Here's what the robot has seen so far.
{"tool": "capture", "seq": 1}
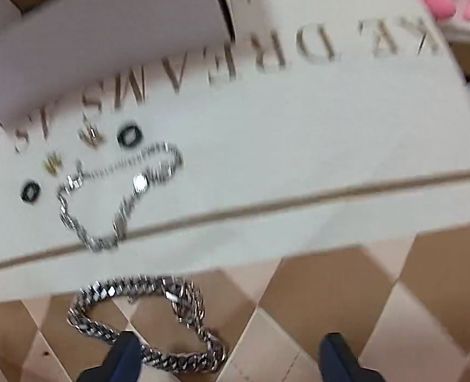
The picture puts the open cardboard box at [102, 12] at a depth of 140 mm.
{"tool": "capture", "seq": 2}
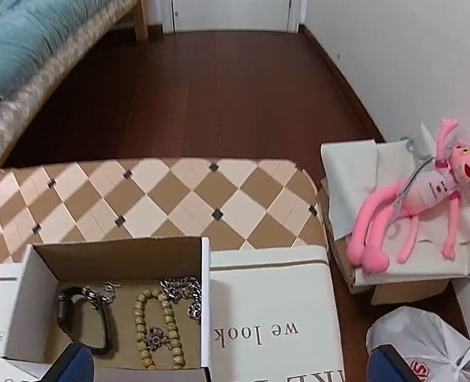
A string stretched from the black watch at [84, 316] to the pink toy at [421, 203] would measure 740 mm.
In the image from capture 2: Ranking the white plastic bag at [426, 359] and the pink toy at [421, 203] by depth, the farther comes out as the pink toy.
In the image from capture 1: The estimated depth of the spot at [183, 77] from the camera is 177 mm.
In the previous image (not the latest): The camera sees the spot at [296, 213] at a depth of 142 mm.
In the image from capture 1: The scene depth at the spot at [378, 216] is 135 mm.
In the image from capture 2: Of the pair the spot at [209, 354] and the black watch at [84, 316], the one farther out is the black watch at [84, 316].
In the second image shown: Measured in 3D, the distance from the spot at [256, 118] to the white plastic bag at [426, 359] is 1090 mm.
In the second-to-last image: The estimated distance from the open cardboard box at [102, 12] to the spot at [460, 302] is 212 mm.
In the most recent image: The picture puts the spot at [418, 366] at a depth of 518 mm.
